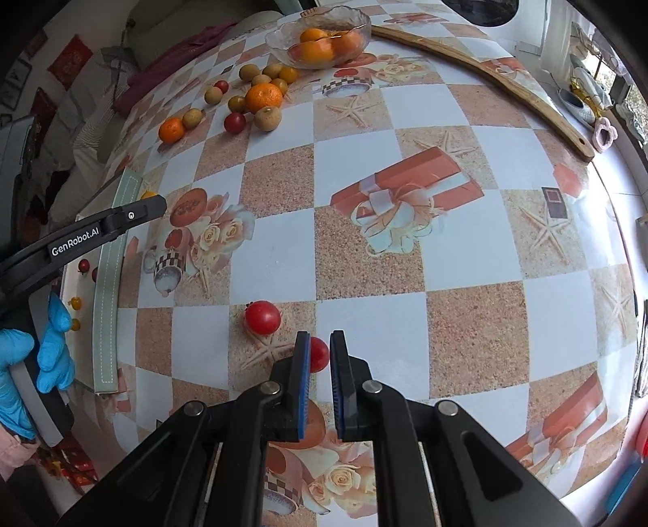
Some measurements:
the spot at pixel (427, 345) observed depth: 5.0 inches
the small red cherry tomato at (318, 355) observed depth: 5.3 inches
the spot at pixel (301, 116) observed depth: 7.8 inches
